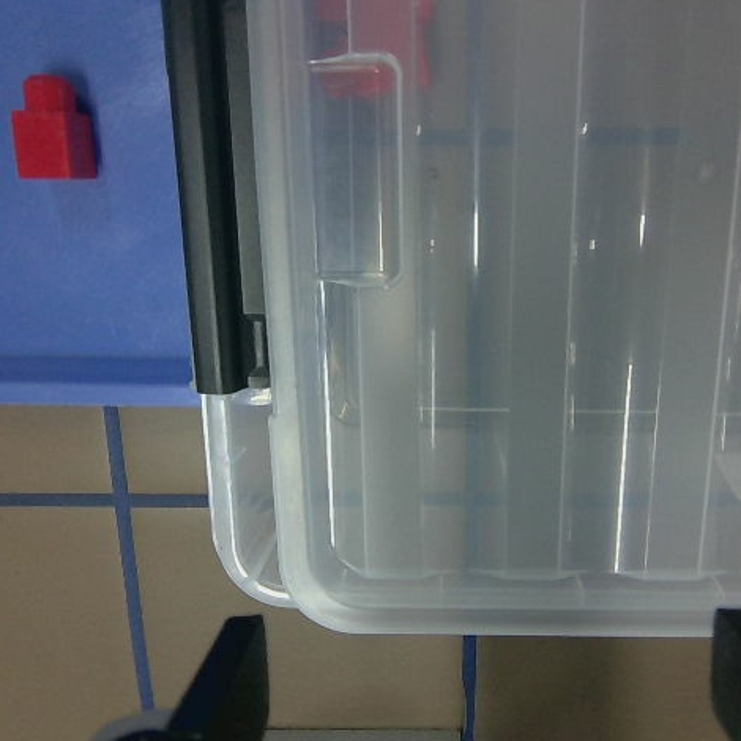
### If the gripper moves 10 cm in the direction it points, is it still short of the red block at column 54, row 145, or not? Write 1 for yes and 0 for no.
1

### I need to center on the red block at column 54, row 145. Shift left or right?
left

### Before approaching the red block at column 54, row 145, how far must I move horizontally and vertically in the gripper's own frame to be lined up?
22.5 cm left and 15.2 cm up

